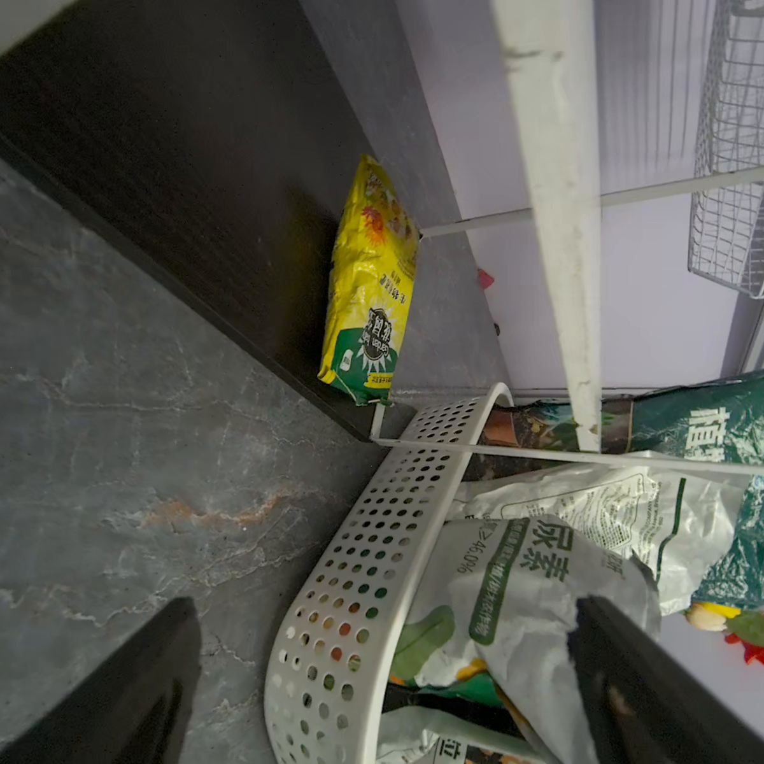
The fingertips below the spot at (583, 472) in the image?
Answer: yes
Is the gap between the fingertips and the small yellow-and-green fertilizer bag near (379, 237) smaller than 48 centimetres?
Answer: yes
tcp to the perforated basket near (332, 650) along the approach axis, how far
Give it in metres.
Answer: 0.077 metres
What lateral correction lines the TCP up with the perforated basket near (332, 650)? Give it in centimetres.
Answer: 2.6 centimetres left
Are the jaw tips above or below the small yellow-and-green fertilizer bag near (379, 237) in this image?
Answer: below
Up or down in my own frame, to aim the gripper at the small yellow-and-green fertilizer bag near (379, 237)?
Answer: up
